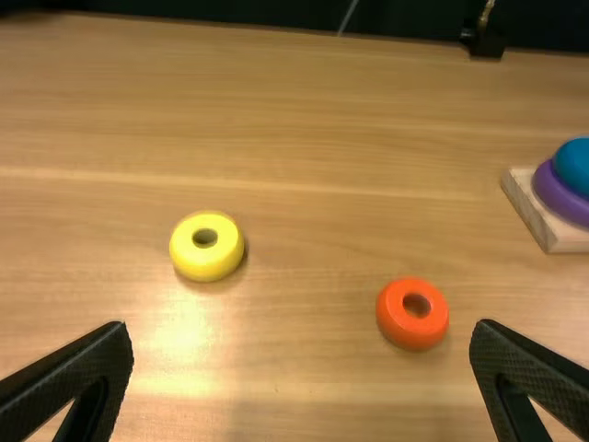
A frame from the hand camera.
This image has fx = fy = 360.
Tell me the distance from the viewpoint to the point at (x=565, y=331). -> 23.0 centimetres.
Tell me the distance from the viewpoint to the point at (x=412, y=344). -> 20.3 centimetres.
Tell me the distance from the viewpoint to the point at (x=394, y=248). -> 26.8 centimetres.
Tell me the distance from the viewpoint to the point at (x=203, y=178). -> 30.4 centimetres.
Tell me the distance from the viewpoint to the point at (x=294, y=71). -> 45.3 centimetres.
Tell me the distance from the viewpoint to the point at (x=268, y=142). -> 34.6 centimetres.
